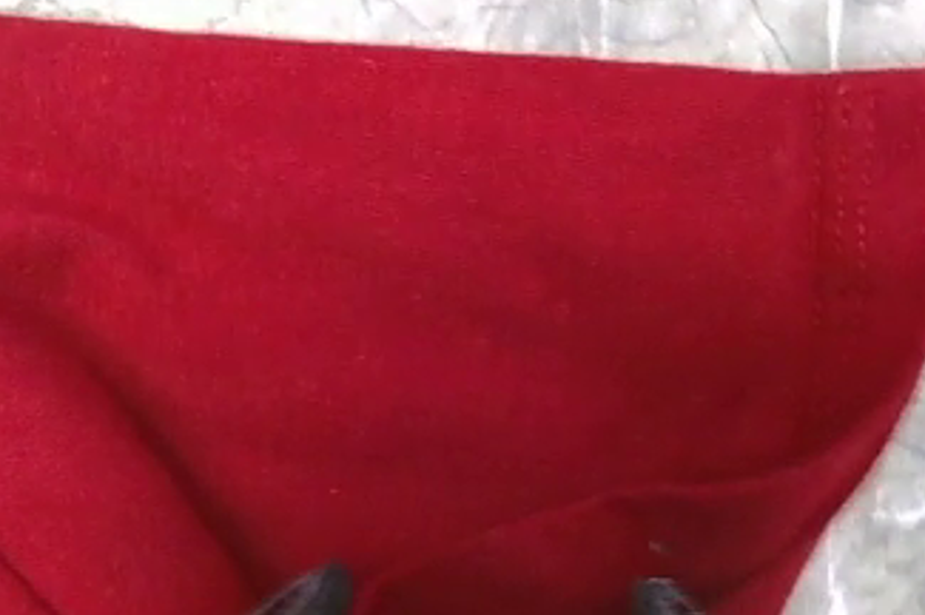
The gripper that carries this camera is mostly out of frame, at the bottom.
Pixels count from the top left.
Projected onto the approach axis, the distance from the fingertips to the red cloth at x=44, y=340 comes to 2.1 centimetres.
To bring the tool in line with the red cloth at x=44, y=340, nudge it left.
